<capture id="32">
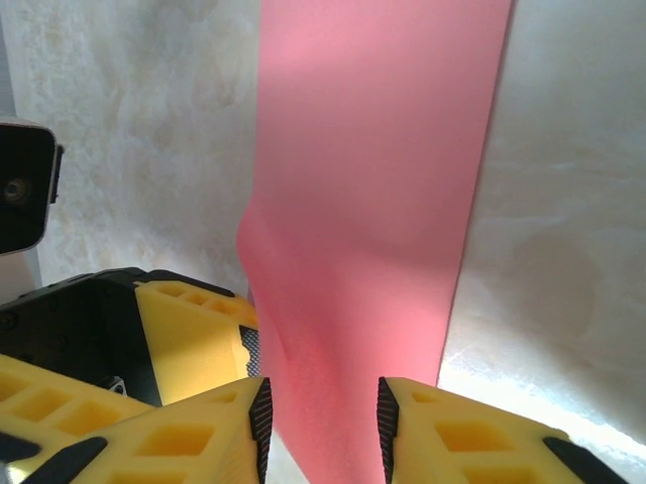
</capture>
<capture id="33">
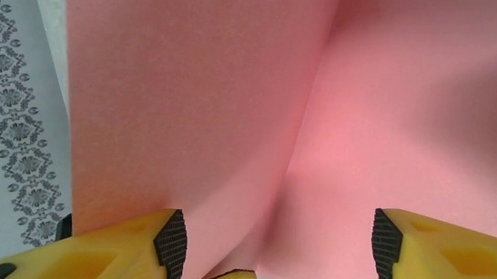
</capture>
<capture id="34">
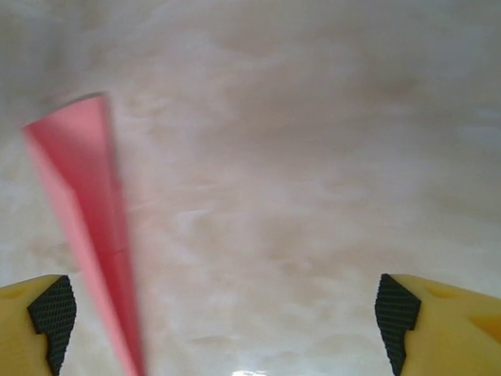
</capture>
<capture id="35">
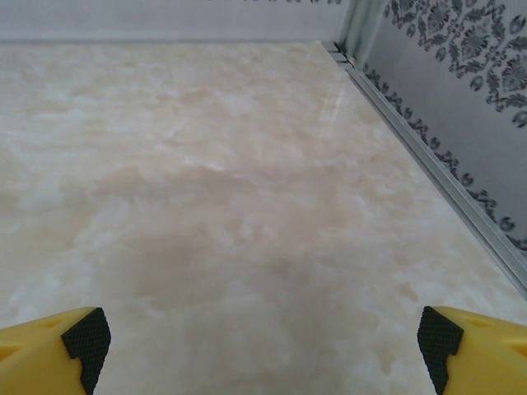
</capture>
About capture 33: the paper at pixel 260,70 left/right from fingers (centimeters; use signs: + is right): -0.5
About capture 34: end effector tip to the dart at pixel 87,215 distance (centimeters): 17.9
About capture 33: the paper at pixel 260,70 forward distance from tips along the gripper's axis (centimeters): 2.8
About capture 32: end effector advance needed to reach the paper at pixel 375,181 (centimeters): 5.6
